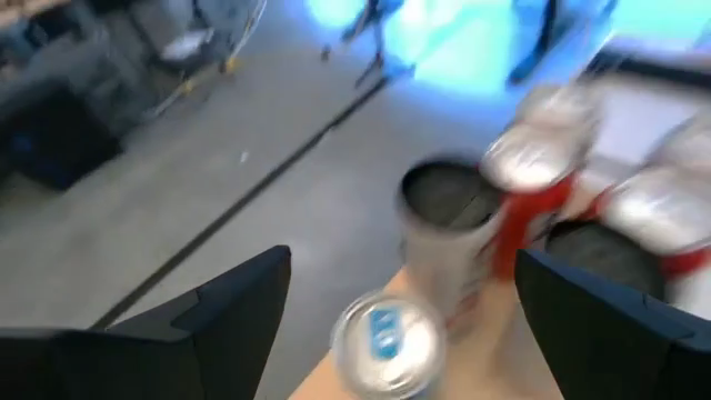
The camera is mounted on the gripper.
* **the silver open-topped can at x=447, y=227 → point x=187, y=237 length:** 1.831m
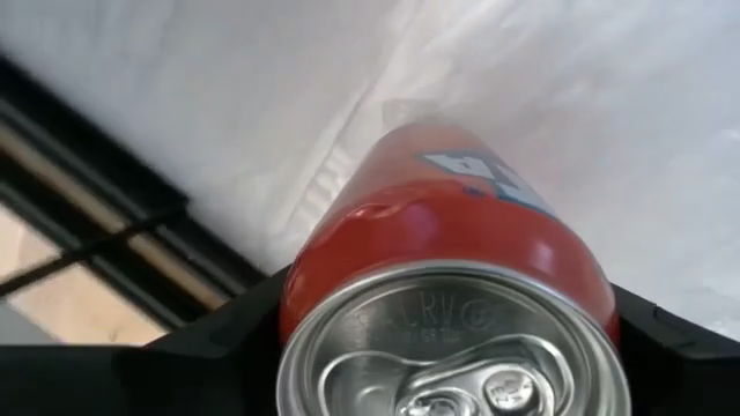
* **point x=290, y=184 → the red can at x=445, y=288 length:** 0.161m
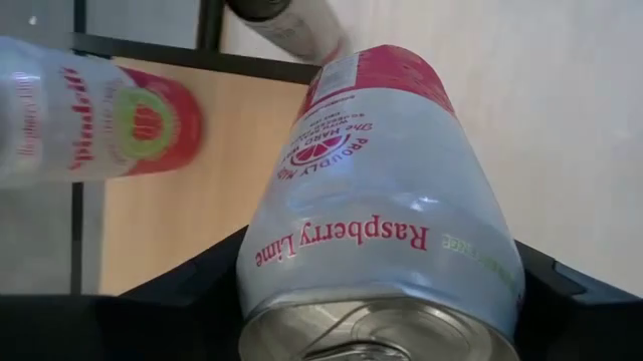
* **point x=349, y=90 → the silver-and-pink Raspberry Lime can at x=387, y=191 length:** 0.043m
